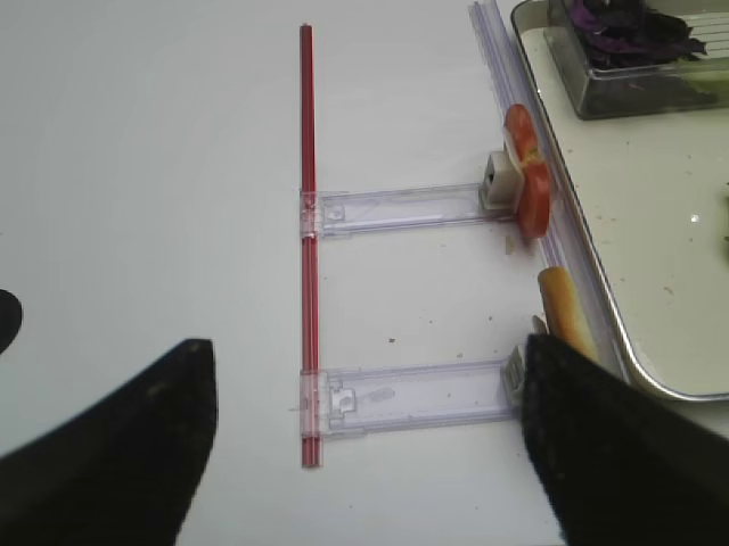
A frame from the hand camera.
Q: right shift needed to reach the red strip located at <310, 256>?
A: no
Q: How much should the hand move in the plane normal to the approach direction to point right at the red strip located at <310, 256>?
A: left by 0.037 meters, down by 0.079 meters
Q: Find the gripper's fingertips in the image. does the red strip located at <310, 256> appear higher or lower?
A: higher
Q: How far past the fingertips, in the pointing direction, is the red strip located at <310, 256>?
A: 0.258 meters
